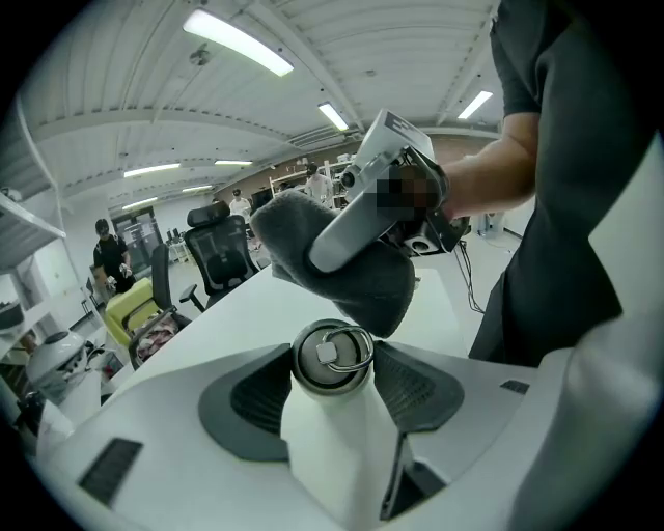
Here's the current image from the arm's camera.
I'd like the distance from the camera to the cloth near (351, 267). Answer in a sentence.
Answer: Its depth is about 4.0 inches.
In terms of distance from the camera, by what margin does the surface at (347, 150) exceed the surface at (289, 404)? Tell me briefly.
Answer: Approximately 142.8 inches.
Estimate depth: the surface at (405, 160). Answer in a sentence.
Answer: I'd say 4.5 inches.
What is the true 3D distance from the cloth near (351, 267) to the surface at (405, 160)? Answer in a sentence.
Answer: It comes to 4.2 inches.
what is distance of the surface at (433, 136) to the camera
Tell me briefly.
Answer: Roughly 117.5 inches from the viewpoint.
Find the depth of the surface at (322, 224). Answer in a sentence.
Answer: It's 4.3 inches away.
